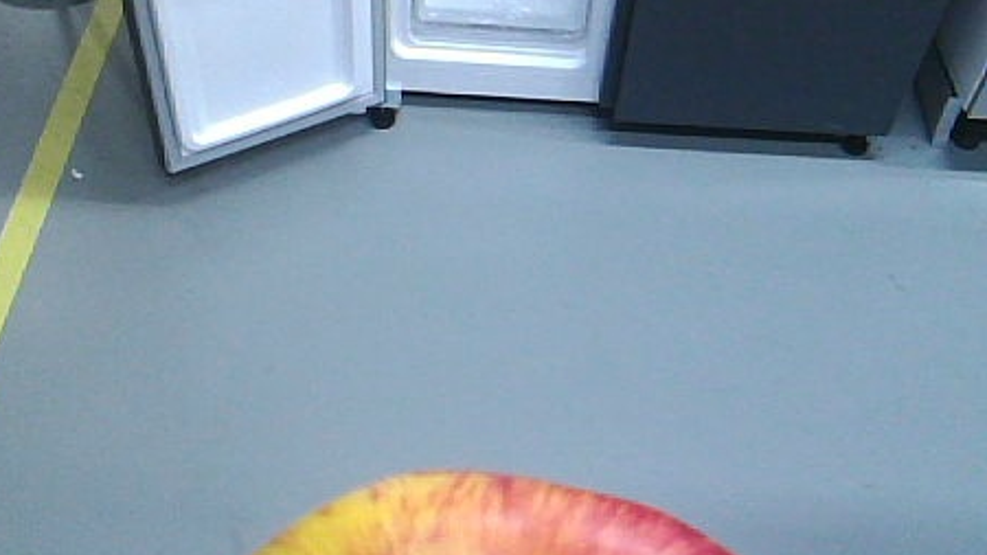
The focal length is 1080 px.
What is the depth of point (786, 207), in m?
1.778
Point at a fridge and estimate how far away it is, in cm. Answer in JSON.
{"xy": [266, 40], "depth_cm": 158.6}
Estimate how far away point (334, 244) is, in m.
1.657
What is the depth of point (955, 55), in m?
1.842
